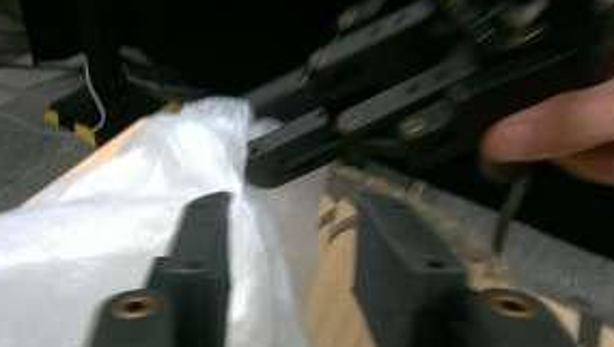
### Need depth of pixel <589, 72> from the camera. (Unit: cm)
Roughly 16.2 cm from the viewpoint.

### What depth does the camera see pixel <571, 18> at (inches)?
Looks like 6.4 in.

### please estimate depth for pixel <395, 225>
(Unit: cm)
Approximately 9.3 cm.

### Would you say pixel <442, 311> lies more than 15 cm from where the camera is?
no

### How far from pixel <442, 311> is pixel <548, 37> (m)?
They're about 0.122 m apart.

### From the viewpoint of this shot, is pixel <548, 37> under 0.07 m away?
no

